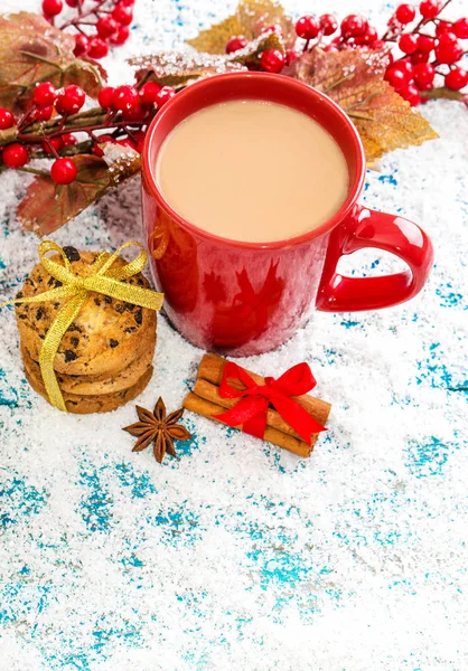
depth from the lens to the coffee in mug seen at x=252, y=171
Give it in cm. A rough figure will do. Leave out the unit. 54
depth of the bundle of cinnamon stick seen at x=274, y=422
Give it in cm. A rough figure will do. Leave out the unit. 58
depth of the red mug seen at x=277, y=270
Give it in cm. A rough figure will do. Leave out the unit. 53
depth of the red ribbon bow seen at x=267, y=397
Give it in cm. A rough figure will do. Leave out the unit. 57
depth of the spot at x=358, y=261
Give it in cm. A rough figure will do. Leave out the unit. 63
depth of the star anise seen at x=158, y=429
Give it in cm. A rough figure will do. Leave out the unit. 57
